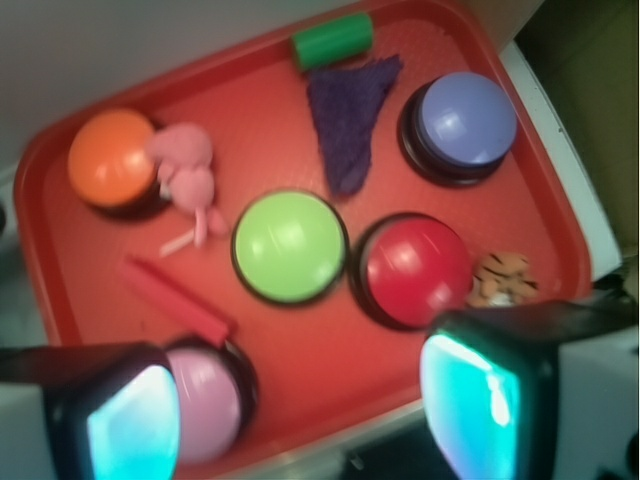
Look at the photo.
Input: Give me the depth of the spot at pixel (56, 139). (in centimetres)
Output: 26.5
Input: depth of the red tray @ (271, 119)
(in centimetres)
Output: 27.0
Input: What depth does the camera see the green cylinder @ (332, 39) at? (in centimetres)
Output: 24.9
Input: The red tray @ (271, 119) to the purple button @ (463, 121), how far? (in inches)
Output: 5.8
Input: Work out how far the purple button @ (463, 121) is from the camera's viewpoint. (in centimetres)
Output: 22.9
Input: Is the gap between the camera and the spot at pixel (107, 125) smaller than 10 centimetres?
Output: No.
